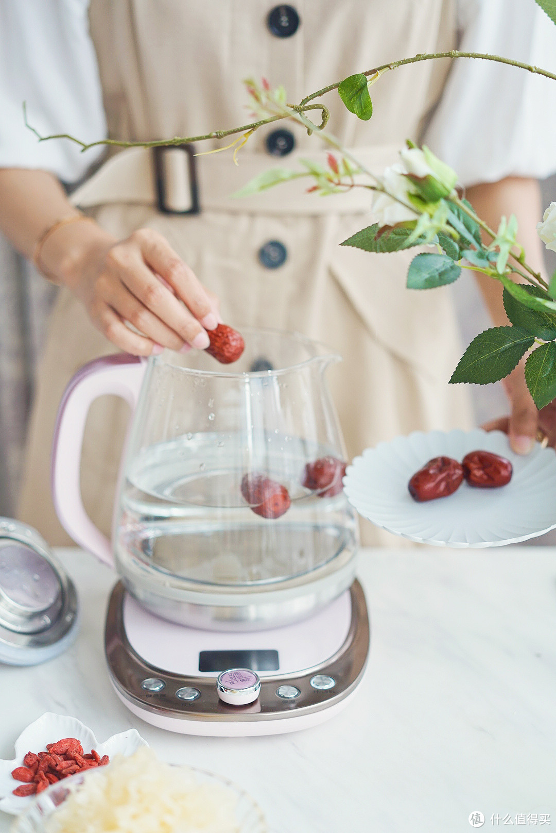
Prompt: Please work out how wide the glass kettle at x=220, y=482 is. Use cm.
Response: 21.5 centimeters

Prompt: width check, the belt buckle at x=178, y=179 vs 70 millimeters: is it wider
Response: No

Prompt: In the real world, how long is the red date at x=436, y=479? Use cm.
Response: 3.9 centimeters

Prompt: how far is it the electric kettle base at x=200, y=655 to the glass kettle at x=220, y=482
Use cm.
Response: 11.6 centimeters

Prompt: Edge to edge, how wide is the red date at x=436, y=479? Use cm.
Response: 2.6 centimeters

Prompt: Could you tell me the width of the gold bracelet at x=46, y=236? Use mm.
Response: 57 millimeters

